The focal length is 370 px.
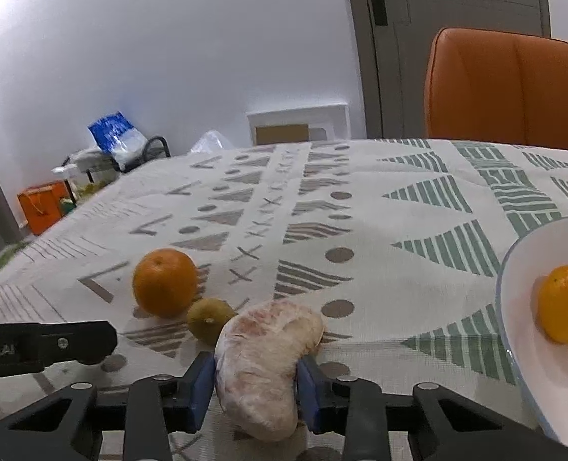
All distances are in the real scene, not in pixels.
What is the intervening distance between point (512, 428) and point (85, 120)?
222.6 cm

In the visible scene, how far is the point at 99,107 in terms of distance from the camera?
178.5 centimetres

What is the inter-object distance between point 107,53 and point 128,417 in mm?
2017

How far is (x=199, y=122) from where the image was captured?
174.1 cm

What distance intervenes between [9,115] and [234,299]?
255.5cm

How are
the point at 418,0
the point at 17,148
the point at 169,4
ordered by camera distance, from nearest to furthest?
1. the point at 418,0
2. the point at 169,4
3. the point at 17,148

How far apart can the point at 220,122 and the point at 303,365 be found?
67.92 inches

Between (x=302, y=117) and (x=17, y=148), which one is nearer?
(x=302, y=117)

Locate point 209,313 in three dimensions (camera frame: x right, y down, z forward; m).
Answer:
(-0.038, 0.042, 0.187)

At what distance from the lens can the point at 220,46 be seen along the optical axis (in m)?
1.530

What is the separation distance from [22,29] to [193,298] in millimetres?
2356

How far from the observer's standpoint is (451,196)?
29.5 centimetres

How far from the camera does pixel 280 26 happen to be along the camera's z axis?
1.439 meters

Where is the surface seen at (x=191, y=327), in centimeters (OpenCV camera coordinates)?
(-4.8, 5.0, 18.8)

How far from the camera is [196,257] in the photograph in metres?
0.262

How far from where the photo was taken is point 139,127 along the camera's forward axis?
5.950ft

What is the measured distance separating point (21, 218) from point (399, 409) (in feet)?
9.370

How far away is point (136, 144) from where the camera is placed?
172.8cm

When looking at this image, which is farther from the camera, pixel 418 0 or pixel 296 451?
pixel 418 0

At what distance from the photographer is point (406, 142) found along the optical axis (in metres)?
0.434

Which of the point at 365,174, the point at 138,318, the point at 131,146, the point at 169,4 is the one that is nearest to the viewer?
the point at 138,318

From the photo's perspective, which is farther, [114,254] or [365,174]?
[365,174]

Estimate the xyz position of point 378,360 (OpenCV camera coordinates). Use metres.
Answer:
(0.046, 0.061, 0.168)
